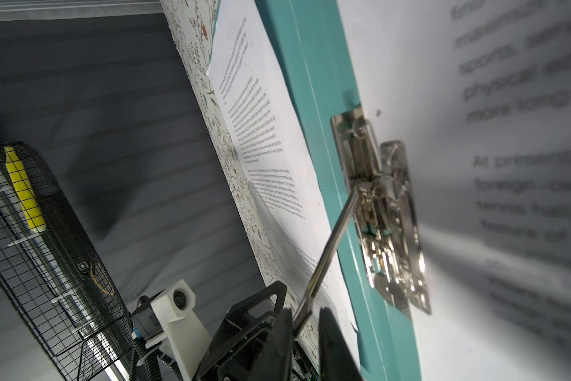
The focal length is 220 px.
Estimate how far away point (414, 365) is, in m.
0.120
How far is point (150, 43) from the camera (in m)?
0.493
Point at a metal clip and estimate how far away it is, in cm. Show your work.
Pixel: (373, 164)
Edge pixels: (361, 107), (409, 310)
Size in the image = sqrt((409 - 361)**2 + (310 - 107)**2) = 209 px
Actual size ~ 9.1 cm
Depth = focal length * actual size / size in the image = 220 * 9.1 / 209 = 9.6 cm
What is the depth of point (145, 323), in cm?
21.9
